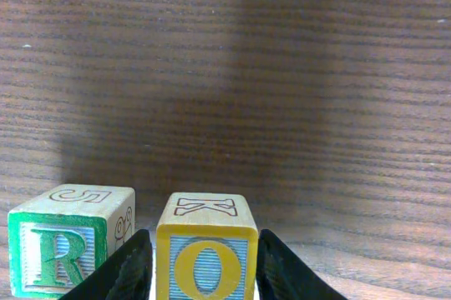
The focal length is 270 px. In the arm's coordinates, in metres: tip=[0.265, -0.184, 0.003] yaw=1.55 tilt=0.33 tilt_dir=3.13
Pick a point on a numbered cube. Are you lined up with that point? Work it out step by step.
Numbered cube: at (207, 232)
Spot straight below the gripper: (198, 246)
Error right in the image: about 0.003 m
Error up in the image: about 0.013 m
Image right, in the arm's axes = (cos(yaw), sin(yaw)) = (cos(1.55), sin(1.55)) = (0.021, 1.000)
Image up, in the arm's axes = (-sin(yaw), cos(yaw)) = (-1.000, 0.021)
Move = error right * image right + error up * image up = 0.003 * (0.021, 1.000) + 0.013 * (-1.000, 0.021) = (-0.013, 0.003) m
Target = tip + move = (0.265, -0.184) + (-0.013, 0.003) = (0.252, -0.181) m
Length of the move = sqrt((-0.013)^2 + 0.003^2) = 0.013 m
Lined up (within 0.02 m)? 0.013 < 0.02, so yes
